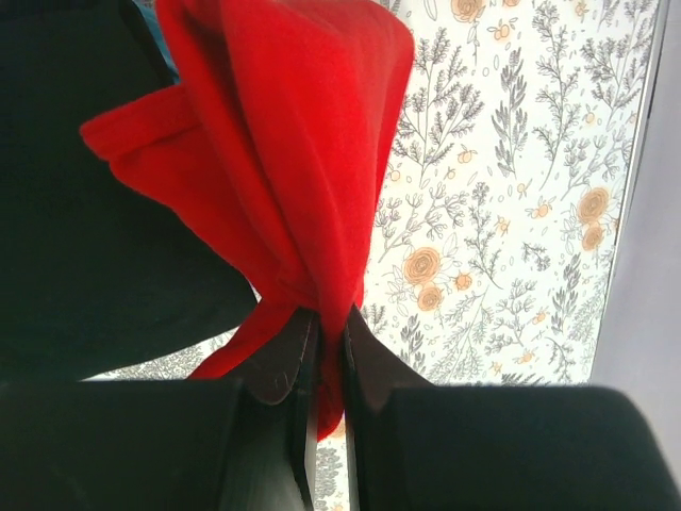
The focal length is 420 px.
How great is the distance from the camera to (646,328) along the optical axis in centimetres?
48.2

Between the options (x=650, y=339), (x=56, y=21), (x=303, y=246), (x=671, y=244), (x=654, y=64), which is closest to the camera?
(x=303, y=246)

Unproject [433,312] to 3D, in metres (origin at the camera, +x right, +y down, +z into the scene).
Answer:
(0.104, 0.055, 0.430)

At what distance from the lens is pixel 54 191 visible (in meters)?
0.241

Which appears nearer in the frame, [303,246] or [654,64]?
[303,246]

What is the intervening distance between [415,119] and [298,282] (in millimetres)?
252

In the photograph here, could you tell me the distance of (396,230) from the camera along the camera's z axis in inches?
14.76

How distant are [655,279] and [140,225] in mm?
517

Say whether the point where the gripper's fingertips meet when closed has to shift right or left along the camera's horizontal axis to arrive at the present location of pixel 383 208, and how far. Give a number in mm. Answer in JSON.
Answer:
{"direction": "right", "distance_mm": 46}

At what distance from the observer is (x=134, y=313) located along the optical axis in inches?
10.94

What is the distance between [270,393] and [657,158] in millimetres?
504

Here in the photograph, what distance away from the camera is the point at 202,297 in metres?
0.288

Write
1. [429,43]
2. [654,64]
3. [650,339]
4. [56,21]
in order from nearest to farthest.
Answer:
[56,21]
[429,43]
[654,64]
[650,339]

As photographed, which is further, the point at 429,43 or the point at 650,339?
the point at 650,339

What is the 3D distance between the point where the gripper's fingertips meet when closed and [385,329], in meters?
0.281

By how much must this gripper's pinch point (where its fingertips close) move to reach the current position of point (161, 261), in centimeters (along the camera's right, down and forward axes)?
(-11.0, -1.7, 12.1)

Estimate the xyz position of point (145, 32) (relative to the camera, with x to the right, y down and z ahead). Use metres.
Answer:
(-0.102, -0.124, 0.225)

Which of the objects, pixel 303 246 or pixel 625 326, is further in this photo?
pixel 625 326

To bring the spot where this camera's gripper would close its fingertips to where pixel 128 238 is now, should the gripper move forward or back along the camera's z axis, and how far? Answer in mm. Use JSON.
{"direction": "forward", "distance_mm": 111}

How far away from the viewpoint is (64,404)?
0.032 metres

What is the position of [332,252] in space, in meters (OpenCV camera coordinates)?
(0.000, -0.002, 0.121)

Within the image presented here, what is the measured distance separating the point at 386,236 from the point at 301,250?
0.260 meters

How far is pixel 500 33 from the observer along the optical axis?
1.075ft

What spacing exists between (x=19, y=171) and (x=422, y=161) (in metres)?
0.284

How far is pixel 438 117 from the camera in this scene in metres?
0.342

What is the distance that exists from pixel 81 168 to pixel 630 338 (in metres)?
0.597

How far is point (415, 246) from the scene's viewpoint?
388mm
